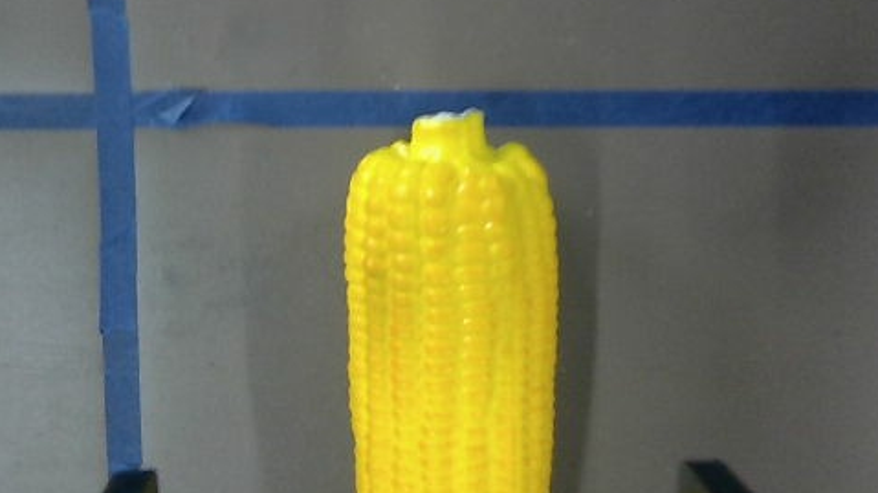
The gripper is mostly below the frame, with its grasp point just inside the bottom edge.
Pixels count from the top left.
In the tool frame, the whole corn cob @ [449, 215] is offset from the fingertips by 0.010 m to the right, 0.047 m up and 0.032 m forward.
